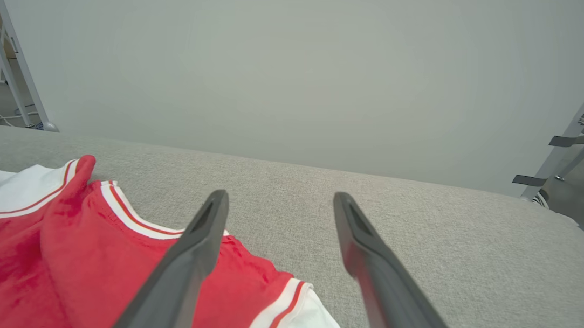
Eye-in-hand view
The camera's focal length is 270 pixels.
(1) Taking 30 cm as the threshold, is the plain pale wall at (272, 61) beyond it from the camera?
Solution: Yes
(2) Identify the one closer to the camera: the spot at (481, 20) or the spot at (183, 270).
Solution: The spot at (183, 270) is closer.
(3) Estimate the camera's range to the spot at (534, 167).
Solution: It's 56.0 cm away.
